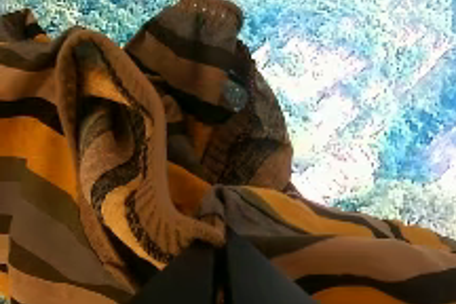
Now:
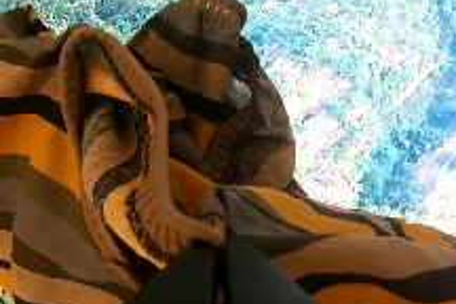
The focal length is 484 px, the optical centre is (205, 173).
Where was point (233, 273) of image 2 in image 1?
on the gripper
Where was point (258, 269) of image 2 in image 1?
on the gripper
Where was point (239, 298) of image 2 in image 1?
on the gripper
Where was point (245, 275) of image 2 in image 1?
on the gripper
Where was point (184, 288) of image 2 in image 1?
on the gripper
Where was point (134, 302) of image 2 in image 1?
on the gripper
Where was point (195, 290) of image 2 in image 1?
on the gripper
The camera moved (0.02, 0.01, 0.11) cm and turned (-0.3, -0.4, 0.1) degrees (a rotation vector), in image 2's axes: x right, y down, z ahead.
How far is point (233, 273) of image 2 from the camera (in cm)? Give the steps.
Match in image 1: it moves with the camera, so can't triangulate
Depth by eye: about 15.3 cm
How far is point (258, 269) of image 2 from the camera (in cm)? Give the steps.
Match in image 1: it moves with the camera, so can't triangulate
Depth by eye: about 15.2 cm
